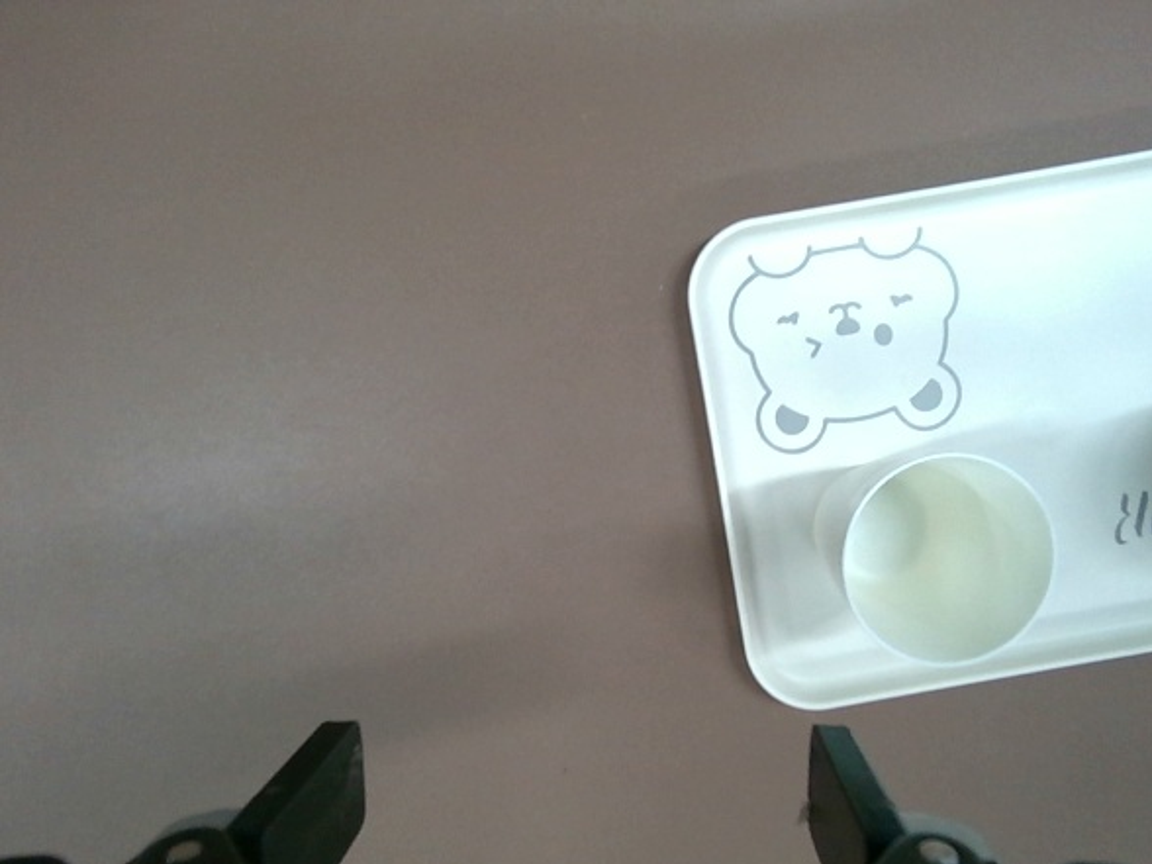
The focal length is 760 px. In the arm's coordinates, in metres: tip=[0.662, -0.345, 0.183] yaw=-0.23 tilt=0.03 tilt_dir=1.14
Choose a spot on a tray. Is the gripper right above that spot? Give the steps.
Tray: pixel (1098, 275)
Where the gripper would land: (609, 589)
Error right in the picture ≈ 0.222 m
Error up in the picture ≈ 0.139 m
Picture right, in the arm's axes = (cos(yaw), sin(yaw)) = (cos(-0.23), sin(-0.23)) = (0.974, -0.228)
Picture up, in the arm's axes = (-sin(yaw), cos(yaw)) = (0.228, 0.974)
Move = error right * picture right + error up * picture up = 0.222 * (0.974, -0.228) + 0.139 * (0.228, 0.974) = (0.248, 0.085) m
Target = tip + move = (0.662, -0.345) + (0.248, 0.085) = (0.910, -0.260) m
Length of the move = sqrt(0.248^2 + 0.085^2) = 0.262 m
Lined up (within 0.02 m)? 0.262 >= 0.02, so no
